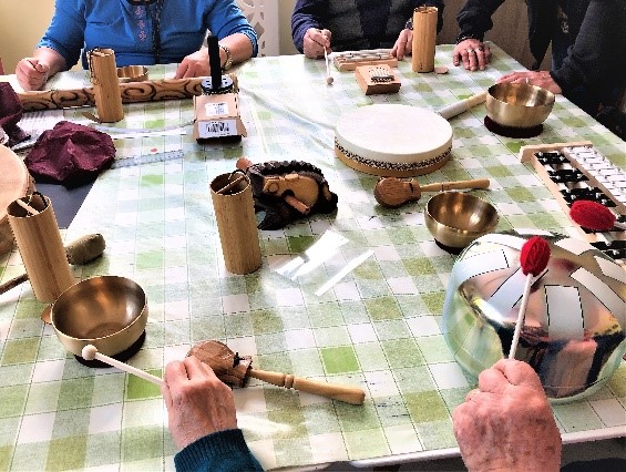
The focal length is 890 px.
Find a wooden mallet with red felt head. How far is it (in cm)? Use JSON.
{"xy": [531, 270], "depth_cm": 115.7}
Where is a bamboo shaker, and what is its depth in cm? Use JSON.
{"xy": [40, 246], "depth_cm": 136.4}
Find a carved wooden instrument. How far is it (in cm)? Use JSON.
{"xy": [124, 89], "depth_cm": 203.2}
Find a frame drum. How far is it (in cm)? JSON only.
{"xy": [392, 140], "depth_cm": 175.2}
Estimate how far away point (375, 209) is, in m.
1.638
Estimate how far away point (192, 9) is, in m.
2.441
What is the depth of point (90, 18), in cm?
238.3
